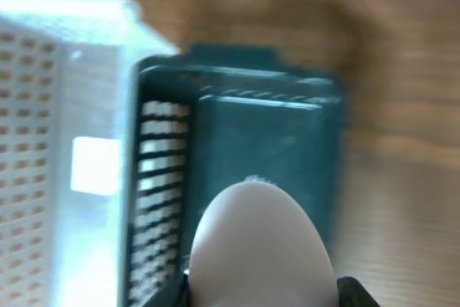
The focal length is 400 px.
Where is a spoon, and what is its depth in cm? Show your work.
Location: (262, 281)
Opposite edges: (189, 283), (335, 283)
Apparent size = 335 - 189 = 146 px
True size ~ 3.4 cm
Distance = focal length * true size / apparent size = 400 * 3.4 / 146 = 9.3 cm
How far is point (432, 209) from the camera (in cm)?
29.3
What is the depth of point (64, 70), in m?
0.329
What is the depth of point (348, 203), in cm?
30.4
